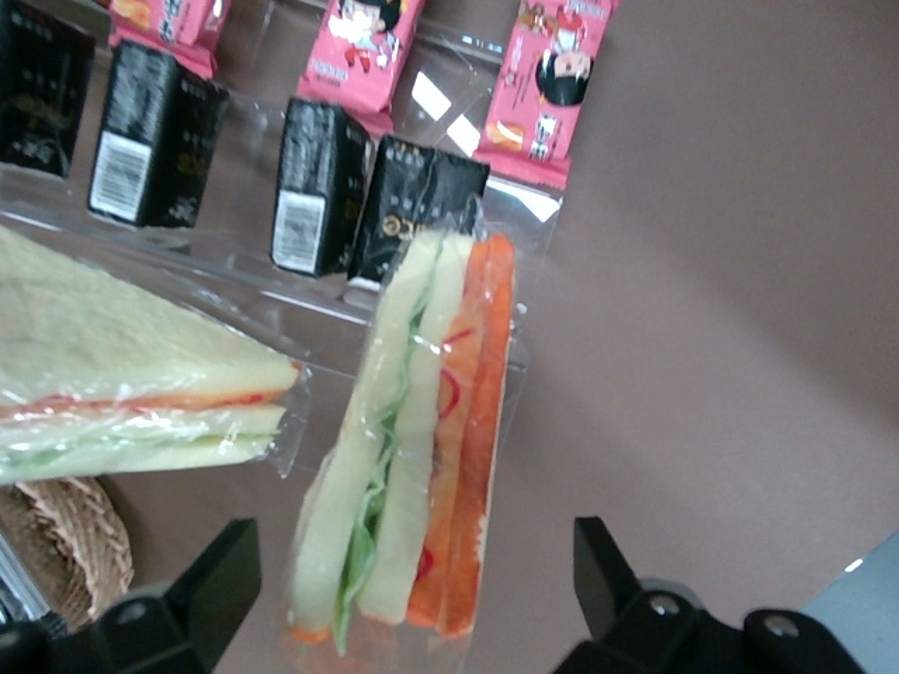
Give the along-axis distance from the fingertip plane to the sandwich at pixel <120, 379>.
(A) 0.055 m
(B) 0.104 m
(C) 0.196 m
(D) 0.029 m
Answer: D
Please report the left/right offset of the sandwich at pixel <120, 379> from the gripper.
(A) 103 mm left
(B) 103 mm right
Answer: A
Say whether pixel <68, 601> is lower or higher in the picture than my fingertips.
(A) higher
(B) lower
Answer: B
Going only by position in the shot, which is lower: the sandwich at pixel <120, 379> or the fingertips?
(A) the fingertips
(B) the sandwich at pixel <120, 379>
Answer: A
